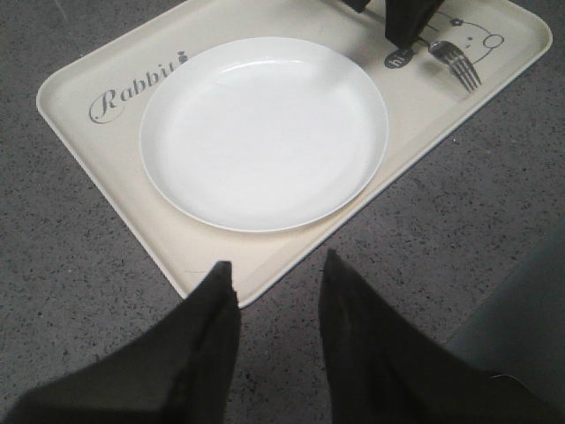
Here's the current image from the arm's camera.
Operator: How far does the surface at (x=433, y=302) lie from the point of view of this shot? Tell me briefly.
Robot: It's 26.9cm away.
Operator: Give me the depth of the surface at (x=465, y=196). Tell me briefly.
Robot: 30.6cm from the camera.
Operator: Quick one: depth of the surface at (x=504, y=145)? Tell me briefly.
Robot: About 32.7cm from the camera.
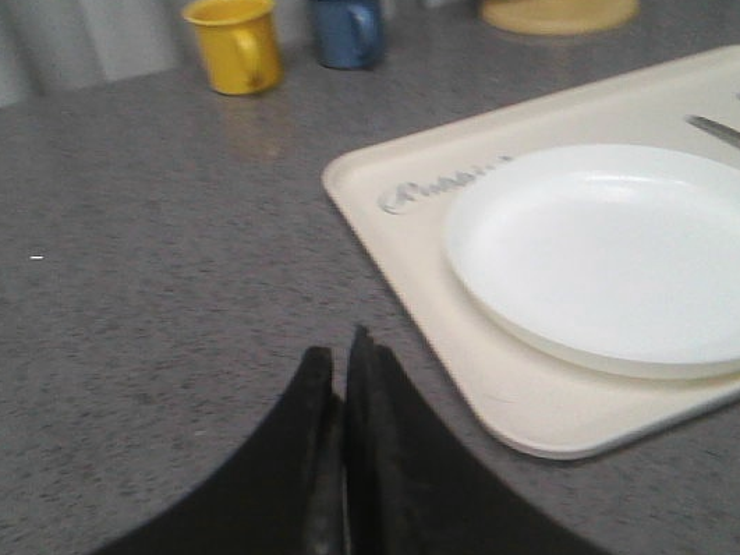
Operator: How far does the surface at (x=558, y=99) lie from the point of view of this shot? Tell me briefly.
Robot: It's 51.0cm away.
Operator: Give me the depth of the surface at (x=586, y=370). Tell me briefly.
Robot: 31.7cm from the camera.
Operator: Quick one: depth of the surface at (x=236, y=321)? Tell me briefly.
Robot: About 37.0cm from the camera.
